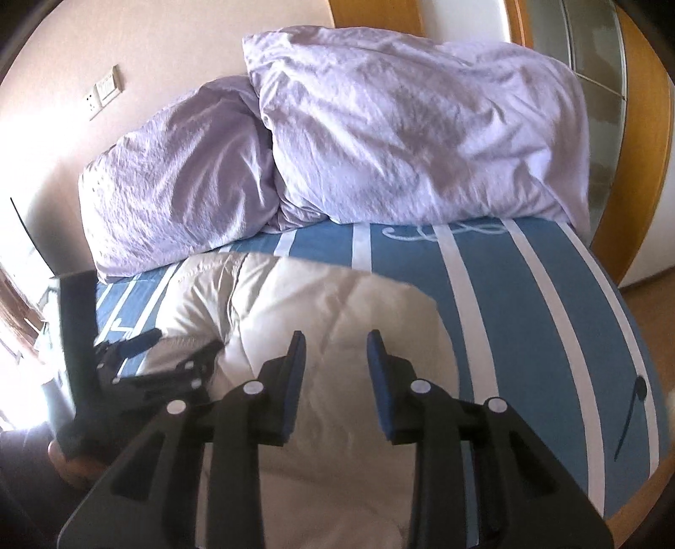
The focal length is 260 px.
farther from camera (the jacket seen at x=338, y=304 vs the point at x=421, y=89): point at x=421, y=89
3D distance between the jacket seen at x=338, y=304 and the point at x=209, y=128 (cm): 39.7
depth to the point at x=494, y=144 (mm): 296
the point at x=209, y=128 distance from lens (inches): 14.0
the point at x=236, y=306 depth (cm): 19.6
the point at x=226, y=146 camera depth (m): 0.380
